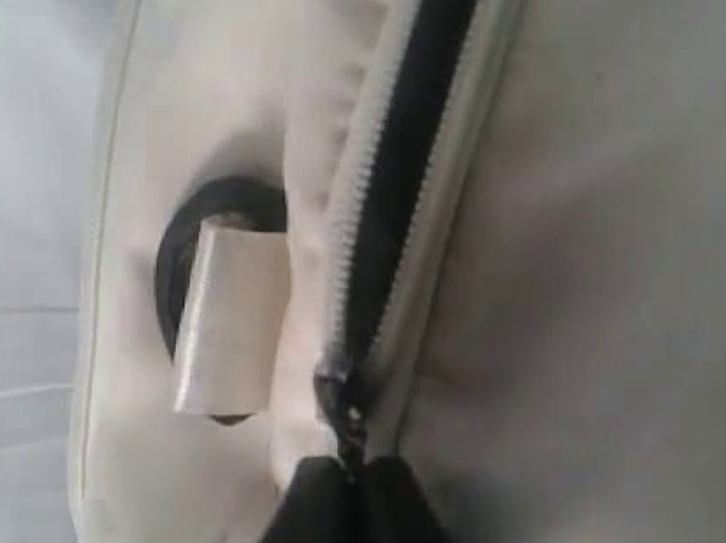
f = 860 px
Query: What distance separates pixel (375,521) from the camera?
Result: ~3.8 inches
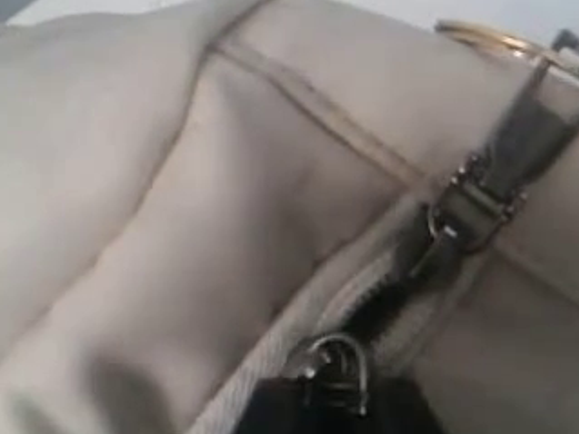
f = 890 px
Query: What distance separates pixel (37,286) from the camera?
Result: ~5.0 inches
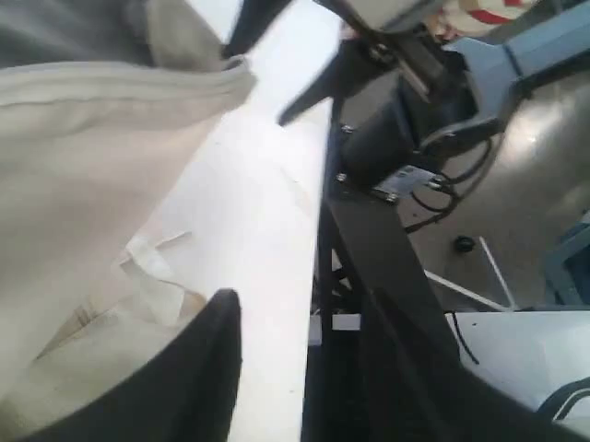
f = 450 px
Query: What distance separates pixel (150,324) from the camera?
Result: ~11.9 inches
